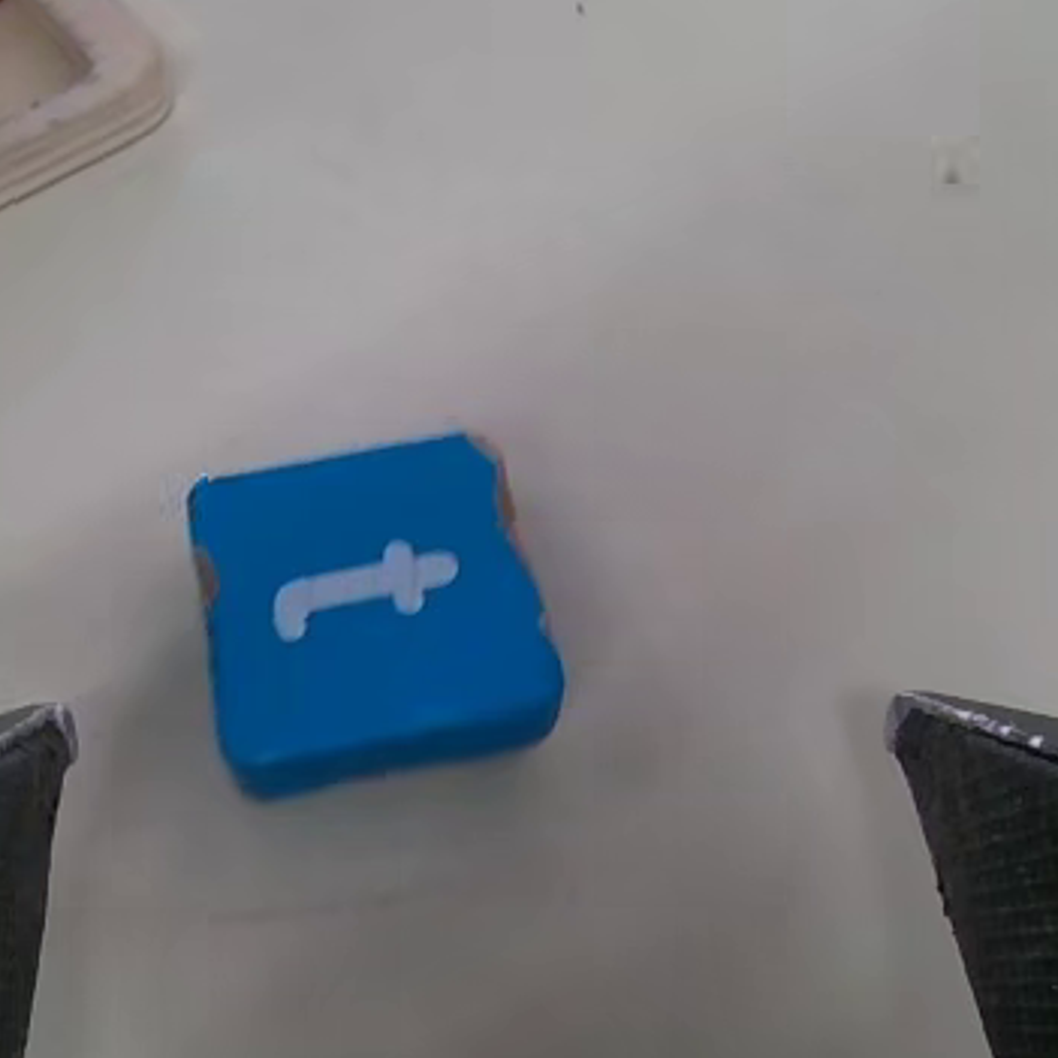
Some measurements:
> teleop here, will the blue block fit between the pads at 7 cm open?
[A] Yes [B] No
[A]
